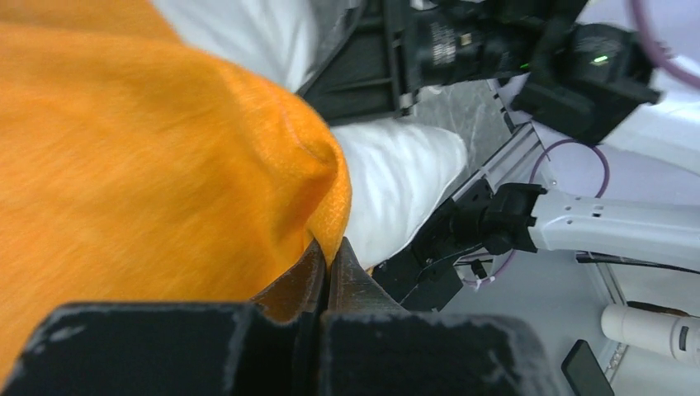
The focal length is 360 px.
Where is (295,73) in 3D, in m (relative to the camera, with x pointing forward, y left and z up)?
(0.233, 0.035, 0.083)

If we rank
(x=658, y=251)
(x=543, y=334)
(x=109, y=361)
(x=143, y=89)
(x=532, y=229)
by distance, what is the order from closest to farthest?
(x=109, y=361) → (x=143, y=89) → (x=658, y=251) → (x=532, y=229) → (x=543, y=334)

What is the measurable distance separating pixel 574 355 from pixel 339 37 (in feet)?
2.481

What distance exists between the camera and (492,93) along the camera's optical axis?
66.4cm

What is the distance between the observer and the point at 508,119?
685 mm

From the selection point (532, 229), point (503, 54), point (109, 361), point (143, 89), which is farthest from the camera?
point (532, 229)

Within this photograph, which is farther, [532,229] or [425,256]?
[425,256]

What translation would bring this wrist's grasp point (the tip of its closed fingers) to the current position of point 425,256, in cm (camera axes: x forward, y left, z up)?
(38.6, -12.1, -6.8)

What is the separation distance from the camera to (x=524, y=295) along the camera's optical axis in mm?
649

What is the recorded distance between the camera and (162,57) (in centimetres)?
16.6

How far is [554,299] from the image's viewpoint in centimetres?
69.2

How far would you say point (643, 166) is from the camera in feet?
1.960

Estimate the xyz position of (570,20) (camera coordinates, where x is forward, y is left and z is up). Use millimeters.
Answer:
(234, -147, 120)

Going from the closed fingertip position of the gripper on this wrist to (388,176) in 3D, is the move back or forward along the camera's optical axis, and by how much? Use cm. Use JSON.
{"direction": "forward", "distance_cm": 9.7}

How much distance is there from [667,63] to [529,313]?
0.516 metres

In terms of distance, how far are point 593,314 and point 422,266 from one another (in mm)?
493

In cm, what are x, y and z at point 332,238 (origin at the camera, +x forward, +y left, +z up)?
(12.9, 0.6, -1.4)

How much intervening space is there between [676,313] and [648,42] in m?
0.683

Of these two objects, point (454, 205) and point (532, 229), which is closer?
point (532, 229)

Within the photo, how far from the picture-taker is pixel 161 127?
0.174m

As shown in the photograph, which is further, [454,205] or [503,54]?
[454,205]

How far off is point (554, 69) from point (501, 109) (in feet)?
1.508

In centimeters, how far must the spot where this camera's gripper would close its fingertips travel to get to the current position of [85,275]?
11.0

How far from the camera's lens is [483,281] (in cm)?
59.2

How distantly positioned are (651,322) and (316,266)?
86.8cm

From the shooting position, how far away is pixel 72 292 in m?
0.151

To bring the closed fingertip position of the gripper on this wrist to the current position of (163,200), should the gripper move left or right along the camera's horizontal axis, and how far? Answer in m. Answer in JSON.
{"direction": "left", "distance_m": 0.083}
